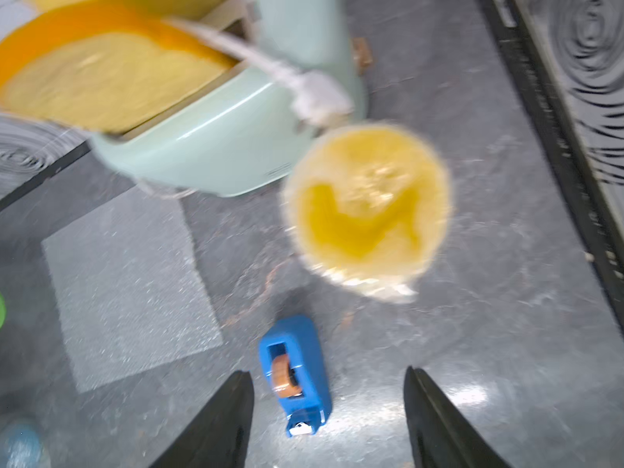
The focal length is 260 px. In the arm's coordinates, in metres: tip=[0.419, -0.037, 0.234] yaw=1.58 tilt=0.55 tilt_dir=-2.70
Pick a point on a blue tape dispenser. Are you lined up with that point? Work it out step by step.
Blue tape dispenser: pixel (292, 359)
Spot straight below the gripper: (376, 285)
Offset right in the image ≈ -0.090 m
Offset up in the image ≈ -0.074 m
Image right, in the arm's axes = (cos(yaw), sin(yaw)) = (cos(1.58), sin(1.58)) = (-0.009, 1.000)
Image up, in the arm's axes = (-sin(yaw), cos(yaw)) = (-1.000, -0.009)
Move = offset right × image right + offset up × image up = -0.090 × (-0.009, 1.000) + (-0.074) × (-1.000, -0.009) = (0.075, -0.089) m
Goal = tip + move = (0.419, -0.037) + (0.075, -0.089) = (0.494, -0.126) m
Distance to move = √(0.075² + (-0.089)²) = 0.116 m
Lined up (within 0.02 m)? 0.116 ≥ 0.02, so no
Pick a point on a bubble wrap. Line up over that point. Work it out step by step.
Bubble wrap: pixel (133, 301)
Spot straight below the gripper: (376, 285)
Offset right in the image ≈ -0.379 m
Offset up in the image ≈ -0.041 m
Image right, in the arm's axes = (cos(yaw), sin(yaw)) = (cos(1.58), sin(1.58)) = (-0.009, 1.000)
Image up, in the arm's axes = (-sin(yaw), cos(yaw)) = (-1.000, -0.009)
Move = offset right × image right + offset up × image up = -0.379 × (-0.009, 1.000) + (-0.041) × (-1.000, -0.009) = (0.044, -0.379) m
Goal = tip + move = (0.419, -0.037) + (0.044, -0.379) = (0.463, -0.416) m
Distance to move = √(0.044² + (-0.379)²) = 0.382 m
Lined up to begin with (within 0.02 m)? 0.382 ≥ 0.02, so no
